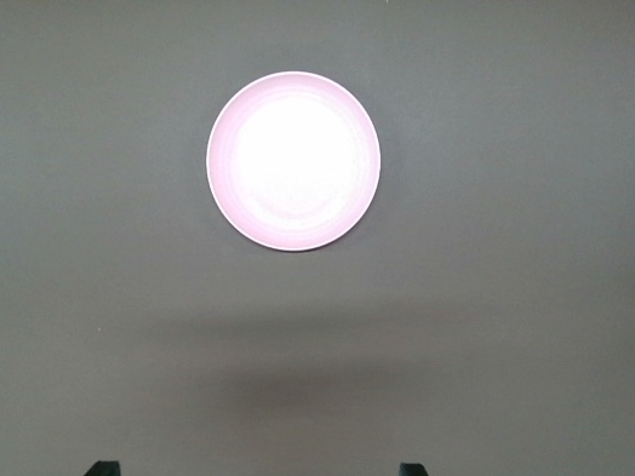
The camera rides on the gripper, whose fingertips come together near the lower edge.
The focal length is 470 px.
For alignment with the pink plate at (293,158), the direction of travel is right.
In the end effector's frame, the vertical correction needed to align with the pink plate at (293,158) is 18.9 cm up.
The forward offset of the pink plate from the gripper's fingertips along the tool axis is 40.3 cm.
